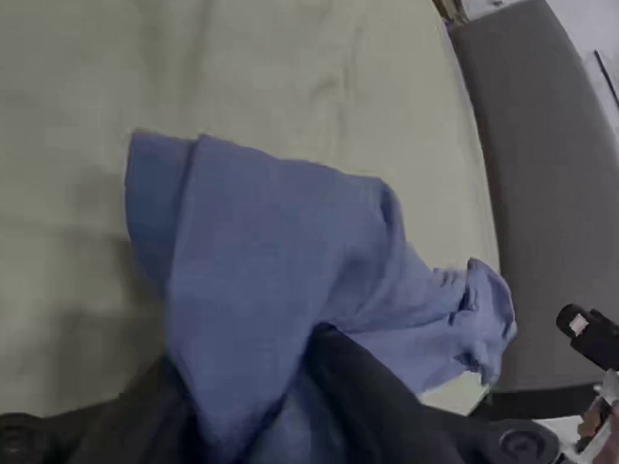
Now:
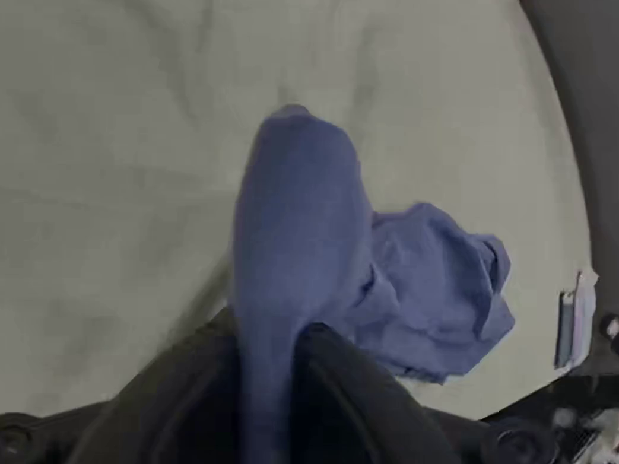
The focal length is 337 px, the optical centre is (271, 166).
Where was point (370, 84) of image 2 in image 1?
[369, 86]
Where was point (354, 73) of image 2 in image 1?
[357, 70]
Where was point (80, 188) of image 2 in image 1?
[30, 166]
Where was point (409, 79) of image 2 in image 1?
[393, 88]
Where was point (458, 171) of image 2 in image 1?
[427, 190]
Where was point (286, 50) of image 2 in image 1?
[304, 25]
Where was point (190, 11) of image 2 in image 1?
out of view
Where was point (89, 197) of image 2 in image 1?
[47, 184]
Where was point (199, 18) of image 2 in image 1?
out of view
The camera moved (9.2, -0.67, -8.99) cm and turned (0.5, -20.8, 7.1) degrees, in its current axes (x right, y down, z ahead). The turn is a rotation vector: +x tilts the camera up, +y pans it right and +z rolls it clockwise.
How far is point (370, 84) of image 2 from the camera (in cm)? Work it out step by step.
In image 1: (369, 86)
Lens distortion: small
Without the rotation = (369, 86) rotated by (-0.5, 20.8, -7.1) degrees = (510, 52)
Shift in x = 510 - 370 = 140 px
Pixels from centre = 510 - 271 = 239 px
Depth = (focal length * move right - pixels from centre * move ahead) / shift = (337 * 9.2 - 239 * (-8.99)) / 140 = (3100.4 - (-2148.61)) / 140 = 5249.01 / 140 = 37.5 cm
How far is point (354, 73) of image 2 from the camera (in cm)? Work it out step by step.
In image 1: (357, 70)
Lens distortion: small
Without the rotation = (357, 70) rotated by (-0.5, 20.8, -7.1) degrees = (491, 37)
Shift in x = 491 - 354 = 137 px
Pixels from centre = 491 - 271 = 220 px
Depth = (focal length * move right - pixels from centre * move ahead) / shift = (337 * 9.2 - 220 * (-8.99)) / 137 = (3100.4 - (-1977.8)) / 137 = 5078.2 / 137 = 37.1 cm
